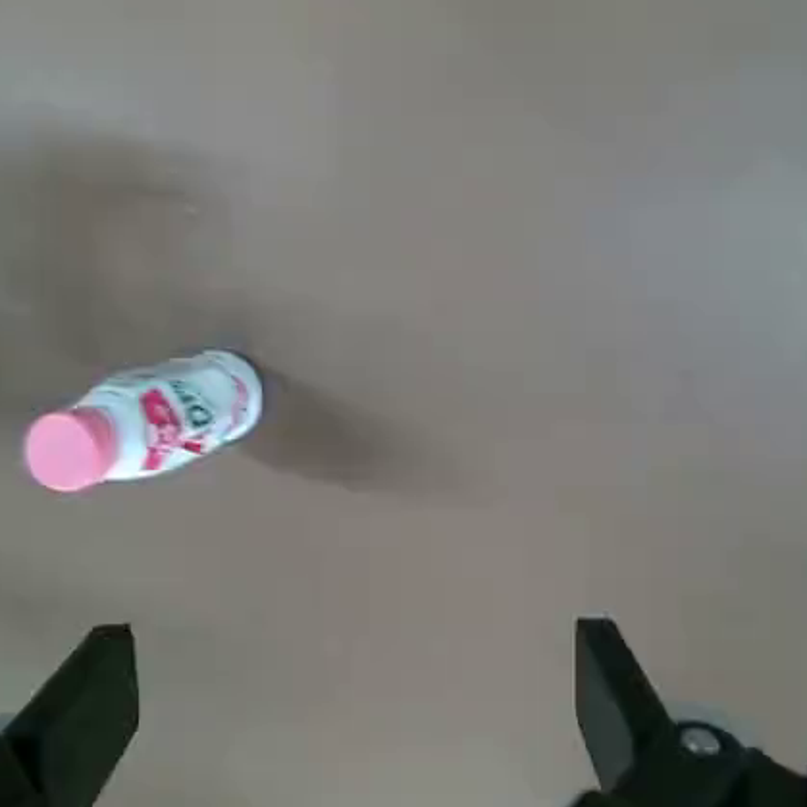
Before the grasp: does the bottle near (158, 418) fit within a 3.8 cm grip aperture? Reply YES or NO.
NO.

